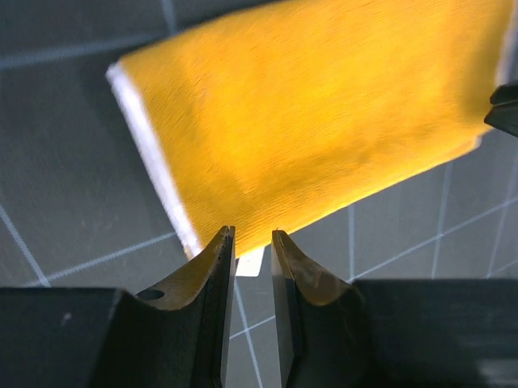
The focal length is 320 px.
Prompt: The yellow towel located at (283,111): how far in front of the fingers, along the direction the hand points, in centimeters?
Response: 6.7 centimeters.

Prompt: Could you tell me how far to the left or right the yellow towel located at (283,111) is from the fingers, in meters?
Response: 0.017 meters right.

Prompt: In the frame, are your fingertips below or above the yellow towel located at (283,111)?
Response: Below.

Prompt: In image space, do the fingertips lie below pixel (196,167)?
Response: Yes.

